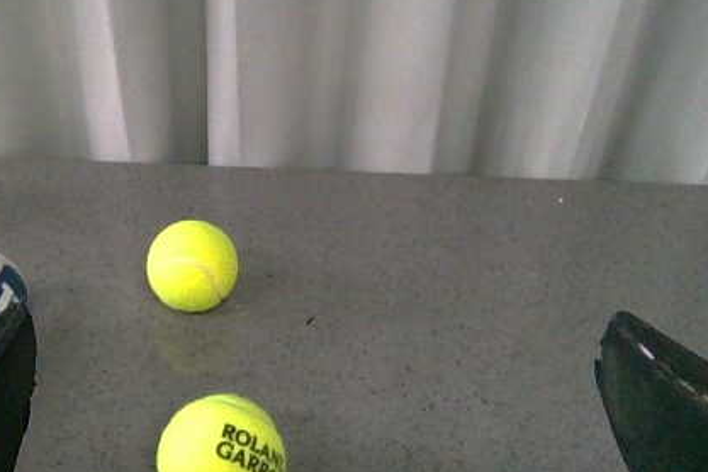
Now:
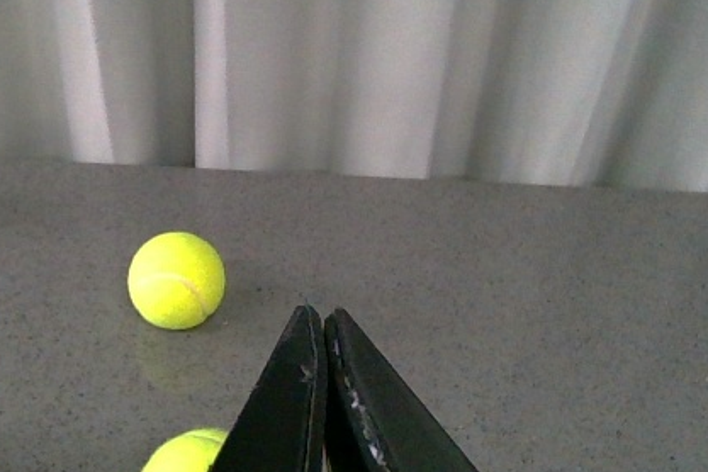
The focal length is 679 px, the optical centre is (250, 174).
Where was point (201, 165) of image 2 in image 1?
[214, 163]
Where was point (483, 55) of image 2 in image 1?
[483, 54]
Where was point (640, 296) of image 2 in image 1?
[636, 281]
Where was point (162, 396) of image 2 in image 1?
[179, 372]
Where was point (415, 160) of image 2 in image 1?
[419, 156]
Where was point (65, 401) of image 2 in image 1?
[89, 377]
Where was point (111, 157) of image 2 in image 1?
[128, 155]
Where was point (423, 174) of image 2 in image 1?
[427, 169]
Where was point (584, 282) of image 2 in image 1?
[582, 268]
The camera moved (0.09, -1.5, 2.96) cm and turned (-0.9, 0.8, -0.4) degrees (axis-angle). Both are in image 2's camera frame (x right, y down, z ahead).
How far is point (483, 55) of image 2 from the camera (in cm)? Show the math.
Same point in image 1: (483, 54)
Lens distortion: small
Without the rotation = (483, 54) rotated by (0.9, -0.8, 0.4) degrees = (474, 45)
Parallax in y = 45 - 55 = -10 px
Pixels from centre = 45 - 174 = -129 px
Depth = (focal length · move down - pixels from centre · move ahead) / parallax = (679 · (-1.5) - (-129) · 2.96) / (-10) = (-1018.5 - (-381.84)) / (-10) = -636.66 / (-10) = 63.7 cm
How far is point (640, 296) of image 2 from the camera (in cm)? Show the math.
Same point in image 1: (636, 281)
Lens distortion: small
Without the rotation = (636, 281) rotated by (0.9, -0.8, 0.4) degrees = (622, 272)
Parallax in y = 272 - 296 = -24 px
Pixels from centre = 272 - 174 = 98 px
Depth = (focal length · move down - pixels from centre · move ahead) / parallax = (679 · (-1.5) - 98 · 2.96) / (-24) = (-1018.5 - 290.08) / (-24) = -1308.58 / (-24) = 54.5 cm
